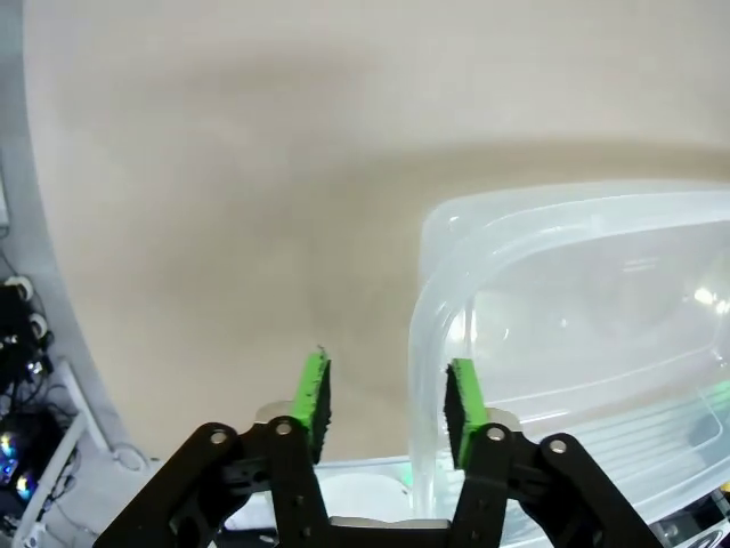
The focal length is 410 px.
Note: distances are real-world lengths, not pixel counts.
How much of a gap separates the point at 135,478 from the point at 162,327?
183.8 cm

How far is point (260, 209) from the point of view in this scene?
7.50 inches

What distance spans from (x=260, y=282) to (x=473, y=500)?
0.156 metres

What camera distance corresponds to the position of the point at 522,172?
190mm

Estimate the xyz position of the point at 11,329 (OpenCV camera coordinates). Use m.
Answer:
(-1.339, 0.187, 1.148)

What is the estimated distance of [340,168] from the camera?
0.185 m

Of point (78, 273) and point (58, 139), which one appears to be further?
point (78, 273)

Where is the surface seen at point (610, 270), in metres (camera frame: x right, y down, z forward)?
(0.147, -0.006, 0.218)

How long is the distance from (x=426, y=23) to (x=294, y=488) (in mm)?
181

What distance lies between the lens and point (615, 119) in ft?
0.585

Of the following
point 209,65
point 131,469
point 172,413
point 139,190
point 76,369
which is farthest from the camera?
point 131,469

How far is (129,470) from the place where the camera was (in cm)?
150.9

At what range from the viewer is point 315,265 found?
0.673 feet

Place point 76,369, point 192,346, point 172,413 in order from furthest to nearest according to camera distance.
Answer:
point 76,369, point 172,413, point 192,346

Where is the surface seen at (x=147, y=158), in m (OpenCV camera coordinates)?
(-0.105, -0.059, 0.175)

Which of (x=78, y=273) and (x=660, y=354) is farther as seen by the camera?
(x=660, y=354)

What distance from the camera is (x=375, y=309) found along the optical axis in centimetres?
21.9

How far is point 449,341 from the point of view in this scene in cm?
23.0

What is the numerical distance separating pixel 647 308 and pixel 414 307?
0.540 ft

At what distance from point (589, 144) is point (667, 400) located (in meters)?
0.246

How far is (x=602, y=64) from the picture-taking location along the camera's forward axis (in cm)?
16.5

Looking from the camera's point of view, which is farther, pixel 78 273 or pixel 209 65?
pixel 78 273

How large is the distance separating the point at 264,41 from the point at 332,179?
71 millimetres
